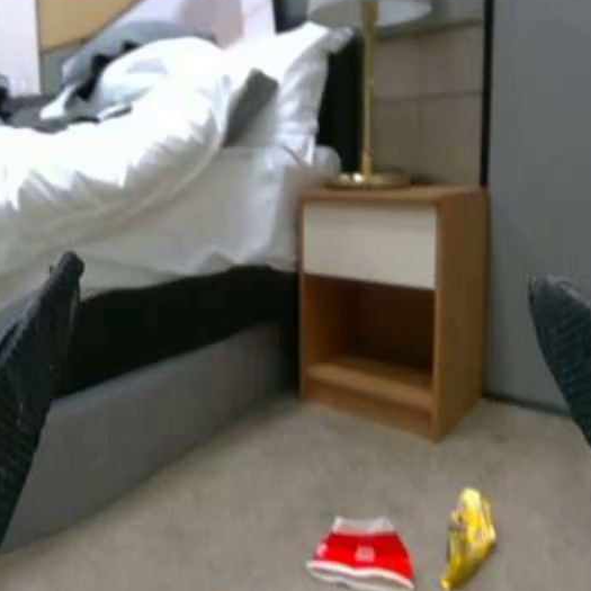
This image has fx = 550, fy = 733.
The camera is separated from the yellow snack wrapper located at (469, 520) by 913mm.
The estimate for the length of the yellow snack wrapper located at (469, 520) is 142mm.
